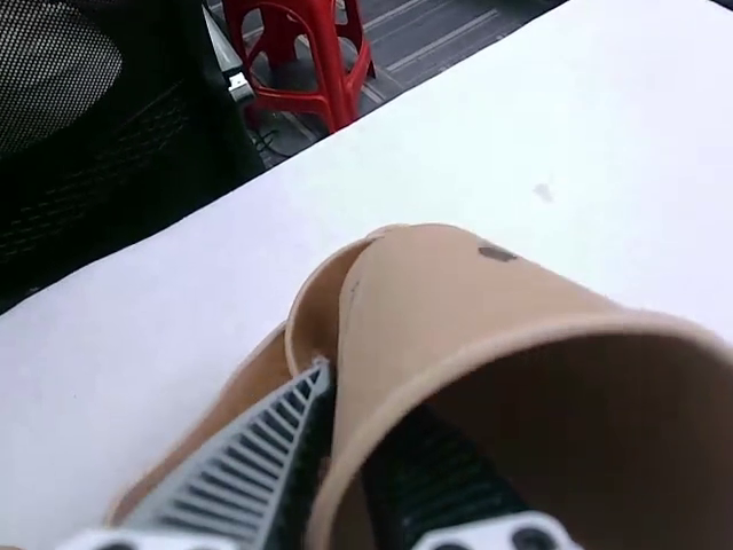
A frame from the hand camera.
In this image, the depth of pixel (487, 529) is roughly 3 inches.
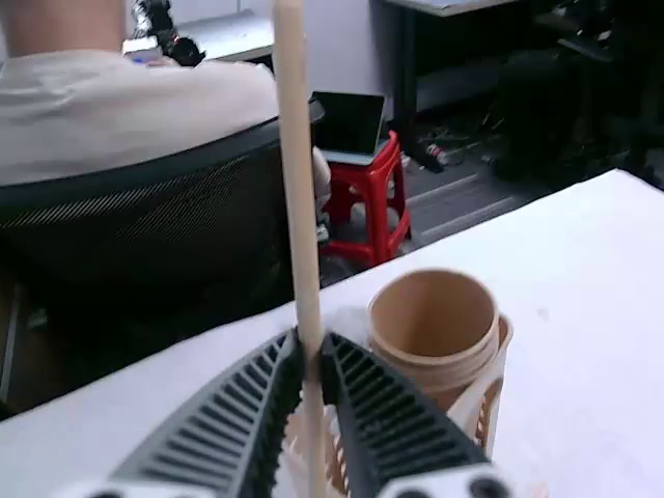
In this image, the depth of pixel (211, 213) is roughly 23 inches.
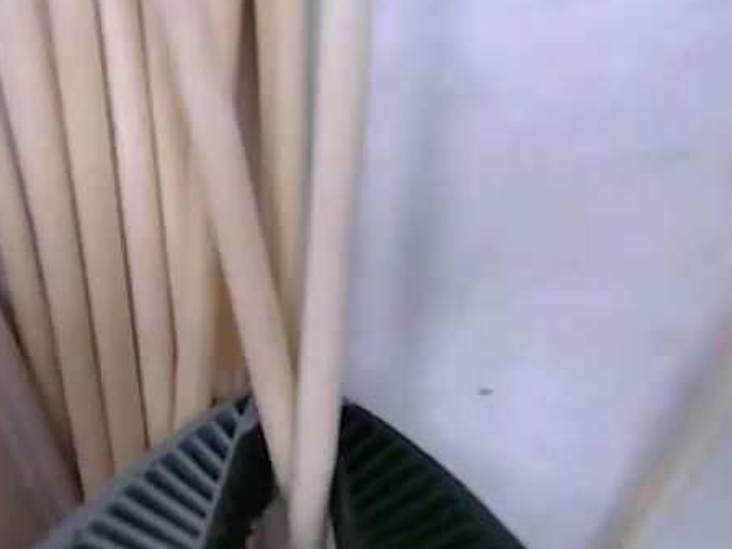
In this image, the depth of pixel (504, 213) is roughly 5 inches.
